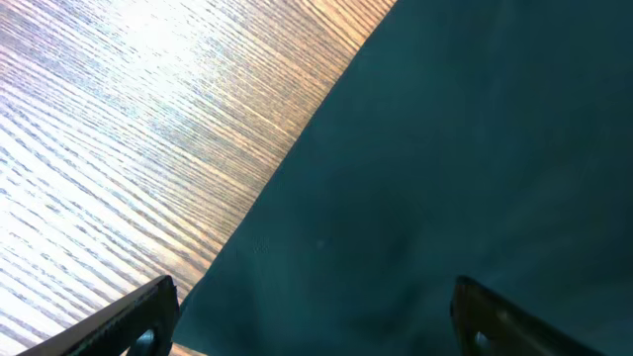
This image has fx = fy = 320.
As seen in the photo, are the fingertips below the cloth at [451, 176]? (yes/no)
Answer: yes
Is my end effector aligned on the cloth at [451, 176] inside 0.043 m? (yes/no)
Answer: no
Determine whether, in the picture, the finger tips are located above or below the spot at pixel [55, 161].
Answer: below
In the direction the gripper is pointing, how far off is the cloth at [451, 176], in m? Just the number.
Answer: 0.091
